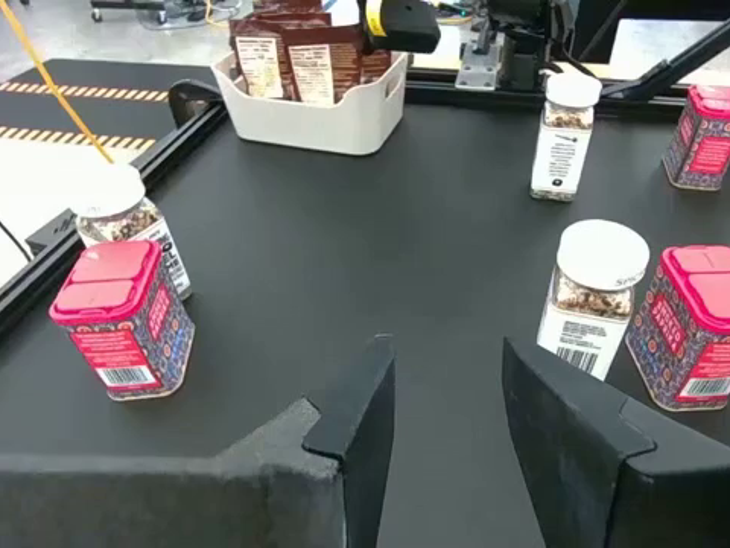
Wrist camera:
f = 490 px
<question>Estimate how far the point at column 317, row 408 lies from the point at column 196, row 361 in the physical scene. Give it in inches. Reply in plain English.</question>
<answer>The direct distance between the point at column 196, row 361 and the point at column 317, row 408 works out to 11.8 inches.</answer>
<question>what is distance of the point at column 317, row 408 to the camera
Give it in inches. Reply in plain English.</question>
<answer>Measured from the camera, the point at column 317, row 408 is 2.8 inches away.</answer>
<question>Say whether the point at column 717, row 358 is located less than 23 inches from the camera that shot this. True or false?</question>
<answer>true</answer>
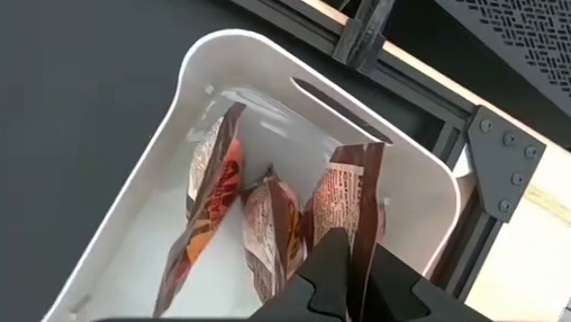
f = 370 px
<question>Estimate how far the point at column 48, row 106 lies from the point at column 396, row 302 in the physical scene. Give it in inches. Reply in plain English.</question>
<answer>The direct distance between the point at column 396, row 302 and the point at column 48, row 106 works out to 8.5 inches.</answer>
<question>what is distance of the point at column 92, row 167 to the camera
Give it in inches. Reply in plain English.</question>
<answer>Measured from the camera, the point at column 92, row 167 is 8.5 inches away.</answer>
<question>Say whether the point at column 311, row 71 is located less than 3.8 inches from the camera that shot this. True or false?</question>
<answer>false</answer>
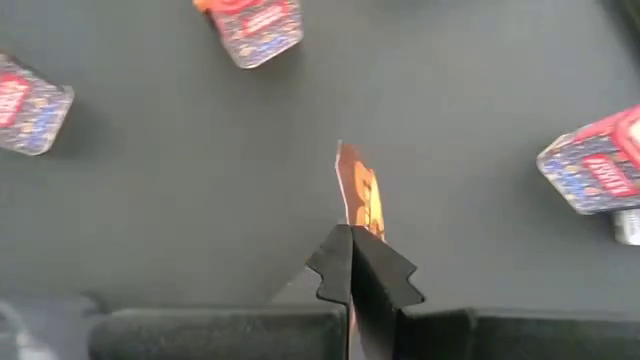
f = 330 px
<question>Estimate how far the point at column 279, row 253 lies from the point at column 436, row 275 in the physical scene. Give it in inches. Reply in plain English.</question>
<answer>The direct distance between the point at column 436, row 275 and the point at column 279, row 253 works out to 5.1 inches.</answer>
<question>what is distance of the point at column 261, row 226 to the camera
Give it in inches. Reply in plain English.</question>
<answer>Measured from the camera, the point at column 261, row 226 is 10.7 inches away.</answer>
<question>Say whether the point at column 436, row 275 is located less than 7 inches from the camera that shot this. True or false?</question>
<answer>false</answer>
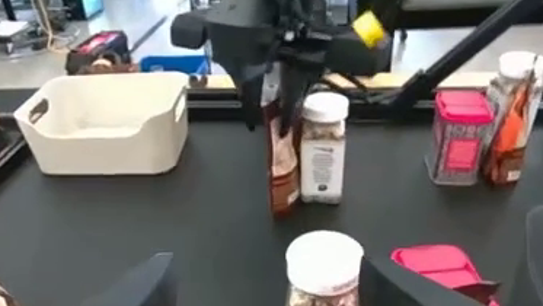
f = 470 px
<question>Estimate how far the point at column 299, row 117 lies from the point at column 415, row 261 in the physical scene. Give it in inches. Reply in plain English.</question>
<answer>The direct distance between the point at column 415, row 261 and the point at column 299, row 117 works out to 7.8 inches.</answer>
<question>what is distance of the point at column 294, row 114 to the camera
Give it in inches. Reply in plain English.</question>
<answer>Measured from the camera, the point at column 294, row 114 is 17.6 inches away.</answer>
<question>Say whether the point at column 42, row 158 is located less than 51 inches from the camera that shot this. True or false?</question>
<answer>true</answer>
